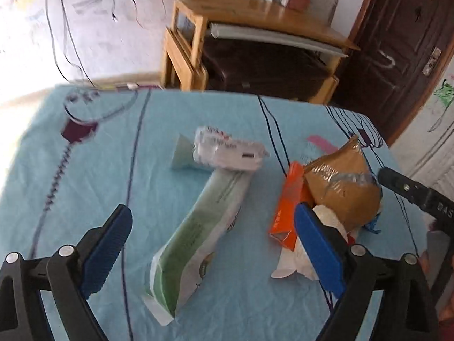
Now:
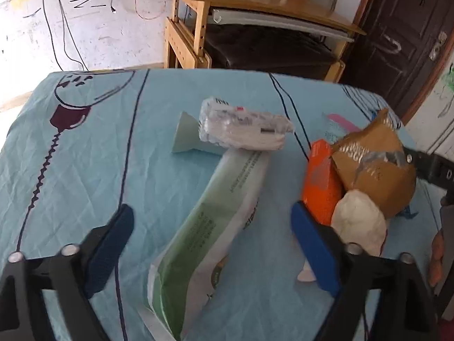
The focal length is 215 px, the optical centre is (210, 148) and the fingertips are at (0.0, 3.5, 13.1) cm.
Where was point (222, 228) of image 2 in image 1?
[208, 231]
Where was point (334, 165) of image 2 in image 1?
[307, 183]
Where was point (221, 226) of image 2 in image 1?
[208, 230]
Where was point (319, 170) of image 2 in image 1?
[293, 186]
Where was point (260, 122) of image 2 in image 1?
[243, 148]
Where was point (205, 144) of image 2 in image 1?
[198, 164]
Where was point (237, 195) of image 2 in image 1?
[222, 205]
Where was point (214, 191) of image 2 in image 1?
[203, 202]
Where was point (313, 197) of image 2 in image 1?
[287, 209]
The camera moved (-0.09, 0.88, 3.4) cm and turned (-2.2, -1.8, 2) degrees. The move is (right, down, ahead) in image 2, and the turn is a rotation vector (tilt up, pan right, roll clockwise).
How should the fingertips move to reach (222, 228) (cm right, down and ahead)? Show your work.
Match in image 1: (208, 231)
Lens distortion: small
Corrected for the turn = (208, 231) rotated by (2.2, 1.8, -2) degrees = (217, 222)
Parallax in y = 222 - 228 = -6 px, too small to triangulate
Depth by eye ~ 11.1 cm
Right of the camera ~ 0.6 cm
Down from the camera ~ 4.3 cm
From the fingertips = (right, down, depth) - fingertips = (0.6, 4.3, 11.1) - (0.0, 3.5, 13.1) = (0.6, 0.8, -2.0) cm
Would the fingertips close on that exact spot? yes
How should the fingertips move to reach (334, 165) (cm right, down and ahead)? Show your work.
Match in image 1: (307, 183)
Lens distortion: too large to triangulate
Depth by eye ~ 14.0 cm
Right of the camera ~ 9.2 cm
Down from the camera ~ 1.3 cm
From the fingertips = (right, down, depth) - fingertips = (9.2, 1.3, 14.0) - (0.0, 3.5, 13.1) = (9.2, -2.2, 0.9) cm
Would the fingertips close on that exact spot? no
